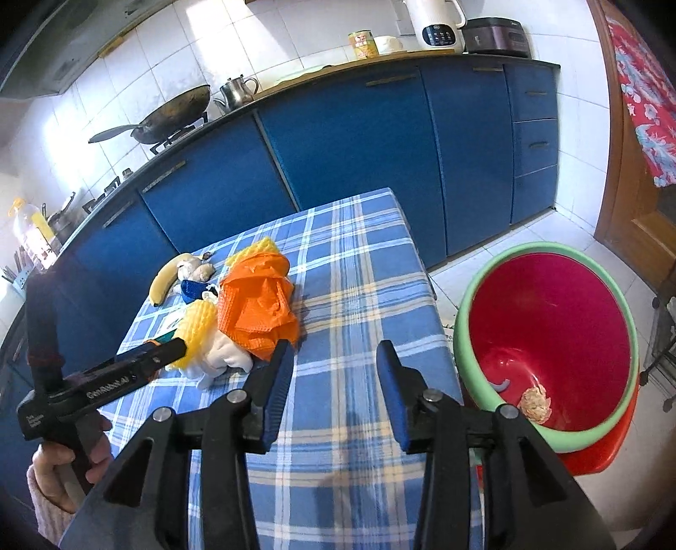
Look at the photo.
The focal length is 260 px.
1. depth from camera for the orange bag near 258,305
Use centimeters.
23.9
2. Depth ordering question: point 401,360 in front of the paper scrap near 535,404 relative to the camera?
Yes.
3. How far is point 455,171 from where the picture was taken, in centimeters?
74.8
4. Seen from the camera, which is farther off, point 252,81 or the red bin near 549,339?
point 252,81
